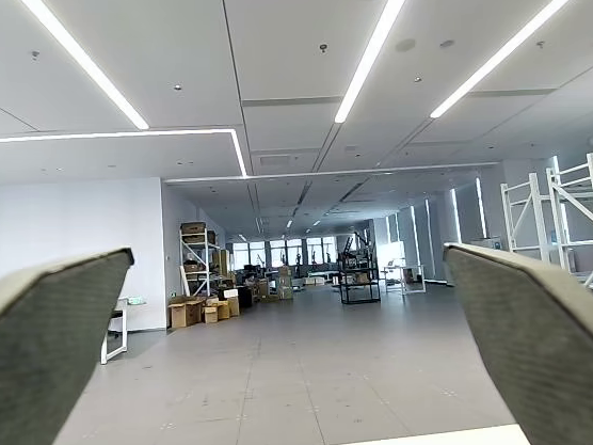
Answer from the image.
In camera coordinates, the spot at pixel (x=66, y=399) has a depth of 0.06 metres.
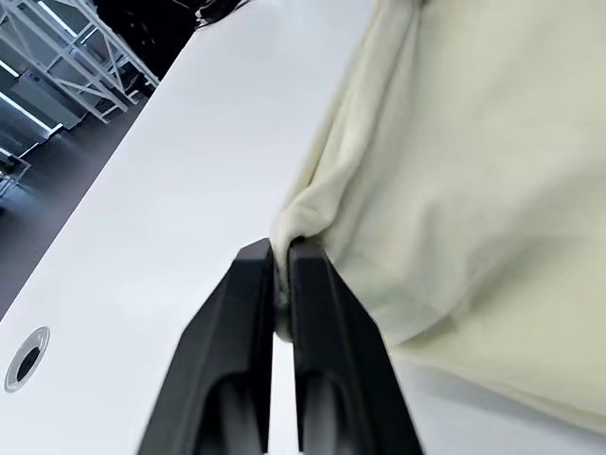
In camera coordinates, the spot at pixel (x=300, y=286) has a depth of 0.07 metres.
